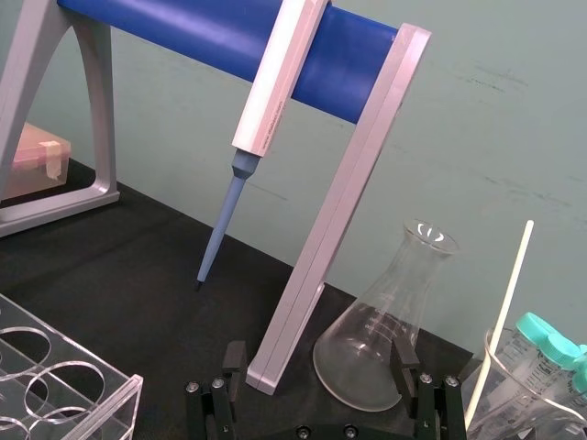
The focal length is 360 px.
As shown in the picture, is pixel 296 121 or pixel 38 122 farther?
pixel 38 122

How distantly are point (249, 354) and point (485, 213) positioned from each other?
470 millimetres

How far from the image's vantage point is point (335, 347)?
0.951ft

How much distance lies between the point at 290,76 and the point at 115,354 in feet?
0.765

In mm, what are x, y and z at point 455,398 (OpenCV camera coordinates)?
(63, 69, 143)

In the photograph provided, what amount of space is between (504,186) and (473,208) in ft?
0.186

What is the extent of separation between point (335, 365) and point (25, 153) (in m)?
0.378

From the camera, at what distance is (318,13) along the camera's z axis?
0.228 metres

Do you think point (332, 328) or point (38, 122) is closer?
point (332, 328)

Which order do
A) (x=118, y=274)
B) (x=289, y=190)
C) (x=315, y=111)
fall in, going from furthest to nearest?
(x=289, y=190)
(x=315, y=111)
(x=118, y=274)

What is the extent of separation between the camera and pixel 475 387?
262 millimetres

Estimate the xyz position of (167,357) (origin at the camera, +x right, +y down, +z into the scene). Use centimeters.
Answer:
(-10.0, 10.1, 27.7)

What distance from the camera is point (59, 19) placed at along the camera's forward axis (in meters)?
0.288

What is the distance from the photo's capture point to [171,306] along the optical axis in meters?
0.325

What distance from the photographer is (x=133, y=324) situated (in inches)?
11.58

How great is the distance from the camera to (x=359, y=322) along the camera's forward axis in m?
0.276

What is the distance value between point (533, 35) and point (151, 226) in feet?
1.879

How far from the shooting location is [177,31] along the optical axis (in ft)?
0.872

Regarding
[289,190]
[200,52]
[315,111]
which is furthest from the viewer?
[289,190]

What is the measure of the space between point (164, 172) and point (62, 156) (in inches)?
14.84

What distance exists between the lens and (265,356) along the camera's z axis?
27.1 centimetres

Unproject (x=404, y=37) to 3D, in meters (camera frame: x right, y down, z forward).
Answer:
(0.067, -0.118, 0.224)

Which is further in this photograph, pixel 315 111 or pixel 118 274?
pixel 315 111
